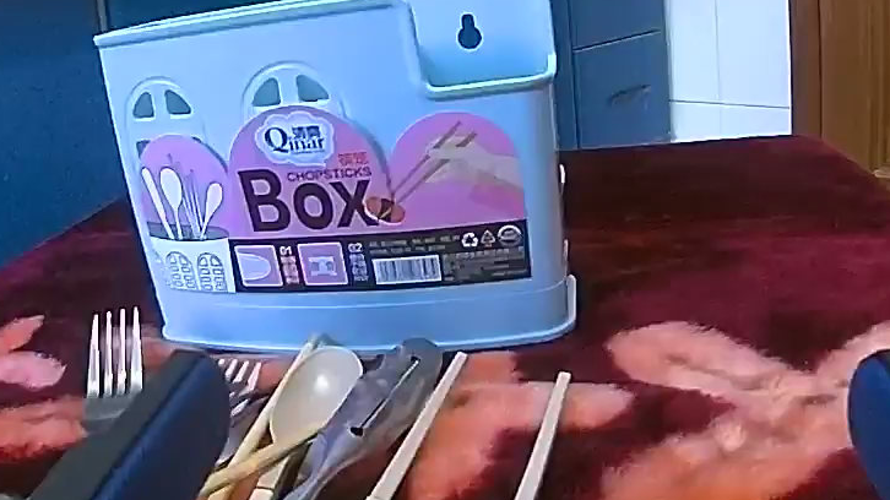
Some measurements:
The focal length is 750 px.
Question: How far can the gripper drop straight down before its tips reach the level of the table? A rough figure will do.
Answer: 71 millimetres

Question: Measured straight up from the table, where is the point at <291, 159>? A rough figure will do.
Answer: 78 millimetres

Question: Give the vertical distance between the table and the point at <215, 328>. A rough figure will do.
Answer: 0 millimetres

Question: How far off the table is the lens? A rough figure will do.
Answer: 133 millimetres

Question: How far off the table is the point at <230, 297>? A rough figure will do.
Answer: 19 millimetres

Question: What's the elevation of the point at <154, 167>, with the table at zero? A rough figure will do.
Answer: 78 millimetres

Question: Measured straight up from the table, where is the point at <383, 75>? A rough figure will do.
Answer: 106 millimetres

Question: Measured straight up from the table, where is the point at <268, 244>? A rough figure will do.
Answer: 43 millimetres

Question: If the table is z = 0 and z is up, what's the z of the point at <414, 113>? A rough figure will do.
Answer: 91 millimetres

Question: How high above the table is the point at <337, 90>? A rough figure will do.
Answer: 102 millimetres

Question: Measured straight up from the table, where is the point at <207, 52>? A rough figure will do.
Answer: 122 millimetres

